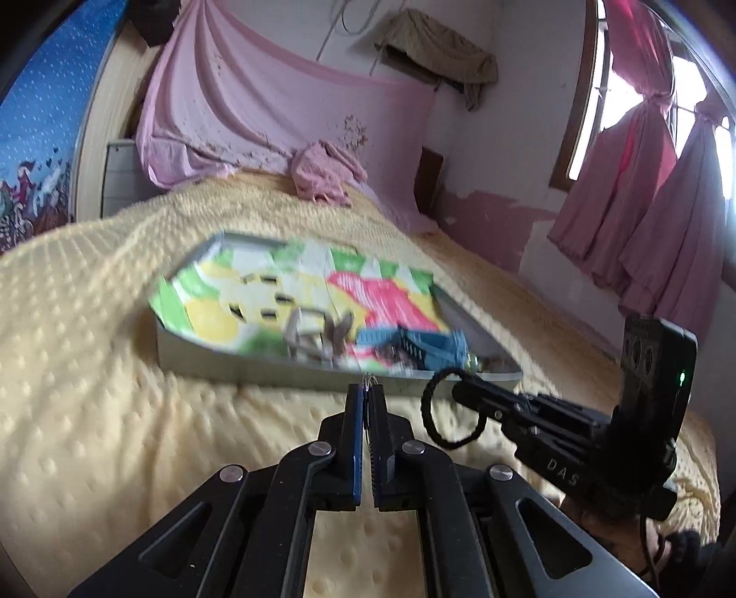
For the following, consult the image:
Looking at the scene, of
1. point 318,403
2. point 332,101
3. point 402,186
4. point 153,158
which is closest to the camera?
point 318,403

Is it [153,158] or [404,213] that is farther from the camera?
[404,213]

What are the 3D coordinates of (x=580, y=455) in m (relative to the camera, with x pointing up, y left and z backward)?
(-0.071, -0.115, -0.104)

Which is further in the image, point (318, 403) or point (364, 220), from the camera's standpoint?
point (364, 220)

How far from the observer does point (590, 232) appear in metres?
0.770

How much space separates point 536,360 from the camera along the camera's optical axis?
55.4 cm

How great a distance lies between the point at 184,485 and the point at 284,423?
71 millimetres

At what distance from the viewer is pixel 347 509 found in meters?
0.066

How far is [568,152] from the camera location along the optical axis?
0.853m

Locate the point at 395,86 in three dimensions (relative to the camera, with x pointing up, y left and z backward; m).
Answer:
(1.449, -0.196, -1.299)

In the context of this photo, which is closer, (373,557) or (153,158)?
(373,557)

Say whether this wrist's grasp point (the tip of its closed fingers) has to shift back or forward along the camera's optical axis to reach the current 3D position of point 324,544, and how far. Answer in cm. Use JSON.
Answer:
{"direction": "back", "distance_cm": 2.8}

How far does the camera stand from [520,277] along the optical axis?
115.9 centimetres

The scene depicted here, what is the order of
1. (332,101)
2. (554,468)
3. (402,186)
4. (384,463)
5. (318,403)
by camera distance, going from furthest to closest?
(402,186) > (332,101) > (318,403) > (554,468) > (384,463)

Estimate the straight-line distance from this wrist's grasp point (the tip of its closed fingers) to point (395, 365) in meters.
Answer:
0.132

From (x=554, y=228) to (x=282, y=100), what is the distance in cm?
146.1

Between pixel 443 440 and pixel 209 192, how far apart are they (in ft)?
2.692

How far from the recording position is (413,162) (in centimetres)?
155.9

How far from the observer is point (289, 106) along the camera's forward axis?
1.162 m

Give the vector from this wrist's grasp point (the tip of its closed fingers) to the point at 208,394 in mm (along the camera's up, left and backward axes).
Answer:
(-11, 97, -24)

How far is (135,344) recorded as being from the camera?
0.151 meters

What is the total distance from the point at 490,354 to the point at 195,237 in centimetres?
41.3

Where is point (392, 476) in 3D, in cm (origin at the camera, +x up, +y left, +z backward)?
(-4.4, -0.8, -7.1)

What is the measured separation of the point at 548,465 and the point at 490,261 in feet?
4.593

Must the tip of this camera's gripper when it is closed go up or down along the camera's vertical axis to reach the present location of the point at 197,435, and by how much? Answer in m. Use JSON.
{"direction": "down", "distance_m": 0.027}

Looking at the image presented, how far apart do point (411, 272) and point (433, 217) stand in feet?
5.048

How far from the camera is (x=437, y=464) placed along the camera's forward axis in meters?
0.069
